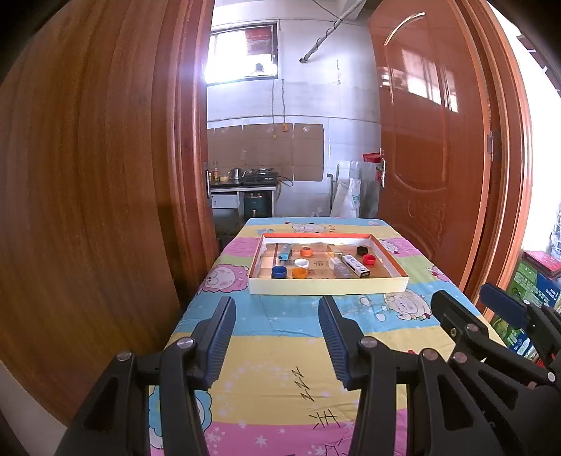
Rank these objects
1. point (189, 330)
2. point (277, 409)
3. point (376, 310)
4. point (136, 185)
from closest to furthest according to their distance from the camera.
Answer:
point (277, 409) → point (136, 185) → point (189, 330) → point (376, 310)

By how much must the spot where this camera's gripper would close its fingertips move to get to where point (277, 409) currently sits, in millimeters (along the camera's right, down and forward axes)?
(0, 134, 44)

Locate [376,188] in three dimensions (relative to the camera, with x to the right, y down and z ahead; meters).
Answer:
(0.879, -0.509, 1.759)

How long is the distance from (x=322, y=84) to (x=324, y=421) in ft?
8.849

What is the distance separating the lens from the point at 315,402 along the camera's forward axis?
0.593ft

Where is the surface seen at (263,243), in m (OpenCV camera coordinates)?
(-0.040, -0.004, 0.552)

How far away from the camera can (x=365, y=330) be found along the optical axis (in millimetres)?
275

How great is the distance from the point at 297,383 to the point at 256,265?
0.271 meters

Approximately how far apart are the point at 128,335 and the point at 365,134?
2637 mm

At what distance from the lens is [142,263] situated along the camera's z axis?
25.2cm

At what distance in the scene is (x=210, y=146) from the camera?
2.229 metres

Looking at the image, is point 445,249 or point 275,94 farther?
point 275,94

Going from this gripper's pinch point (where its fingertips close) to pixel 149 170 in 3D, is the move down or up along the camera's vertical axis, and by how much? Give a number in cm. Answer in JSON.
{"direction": "up", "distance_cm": 14.1}

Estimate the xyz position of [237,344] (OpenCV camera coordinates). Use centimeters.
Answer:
(-5.4, 13.2, 26.2)

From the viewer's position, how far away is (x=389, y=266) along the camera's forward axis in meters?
0.427

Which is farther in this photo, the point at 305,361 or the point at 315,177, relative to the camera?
the point at 315,177

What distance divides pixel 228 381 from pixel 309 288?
206 mm

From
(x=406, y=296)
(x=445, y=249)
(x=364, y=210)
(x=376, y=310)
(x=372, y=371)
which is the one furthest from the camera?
(x=364, y=210)

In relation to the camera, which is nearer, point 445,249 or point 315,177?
point 445,249

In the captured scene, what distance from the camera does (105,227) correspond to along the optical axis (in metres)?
0.178

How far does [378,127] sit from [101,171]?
2673 millimetres

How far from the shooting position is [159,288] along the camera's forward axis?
0.288m

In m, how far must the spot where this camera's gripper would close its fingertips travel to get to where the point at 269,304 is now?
0.225

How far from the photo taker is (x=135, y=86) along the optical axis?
0.582ft

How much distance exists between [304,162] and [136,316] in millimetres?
2327

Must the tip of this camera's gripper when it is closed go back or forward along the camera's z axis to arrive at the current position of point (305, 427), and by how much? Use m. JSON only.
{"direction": "forward", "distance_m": 0.023}

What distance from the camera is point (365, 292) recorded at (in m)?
0.361
